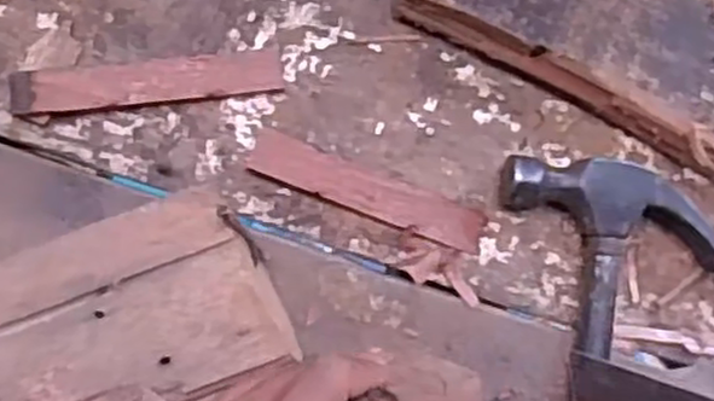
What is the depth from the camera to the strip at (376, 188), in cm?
48.8
